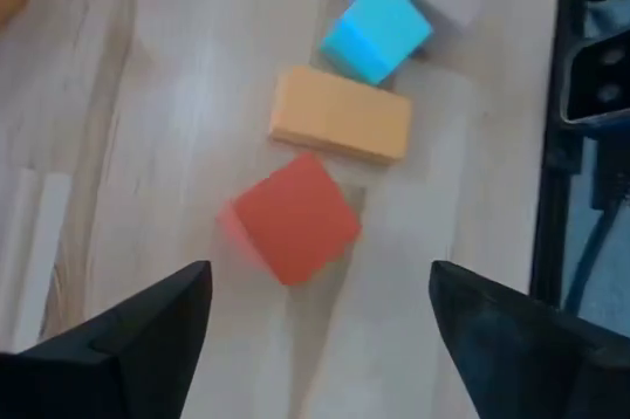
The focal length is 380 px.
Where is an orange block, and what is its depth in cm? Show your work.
Position in the image: (341, 114)
Edges: (274, 99), (409, 131)
Size in pixels = √((409 - 274)² + (131 - 99)²) = 139 px
Actual size ≈ 6.1 cm
Distance from the camera = focal length × actual size / size in pixels = 380 × 6.1 / 139 = 16.7 cm
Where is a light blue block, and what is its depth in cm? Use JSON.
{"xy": [375, 34], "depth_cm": 14.9}
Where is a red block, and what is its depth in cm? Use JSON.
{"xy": [294, 219], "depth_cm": 10.7}
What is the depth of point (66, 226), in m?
0.145
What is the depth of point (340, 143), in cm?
16.0
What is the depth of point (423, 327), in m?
0.185
